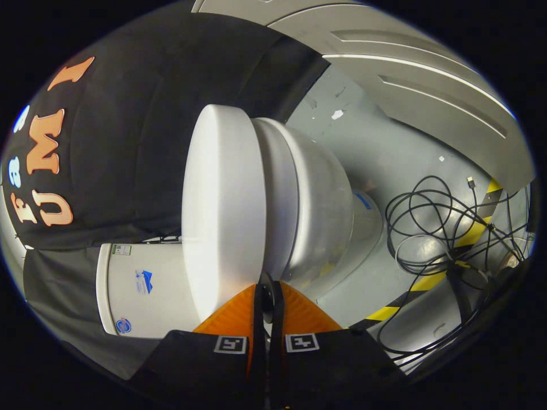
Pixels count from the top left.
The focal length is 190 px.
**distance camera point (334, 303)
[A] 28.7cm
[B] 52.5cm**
B

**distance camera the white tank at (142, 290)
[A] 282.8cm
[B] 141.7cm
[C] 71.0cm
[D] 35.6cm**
D

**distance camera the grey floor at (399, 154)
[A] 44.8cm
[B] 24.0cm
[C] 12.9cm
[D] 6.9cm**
A

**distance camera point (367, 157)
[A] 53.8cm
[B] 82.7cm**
A

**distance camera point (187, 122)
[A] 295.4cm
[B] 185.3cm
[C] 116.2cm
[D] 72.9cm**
D

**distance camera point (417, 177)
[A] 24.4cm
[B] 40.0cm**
B

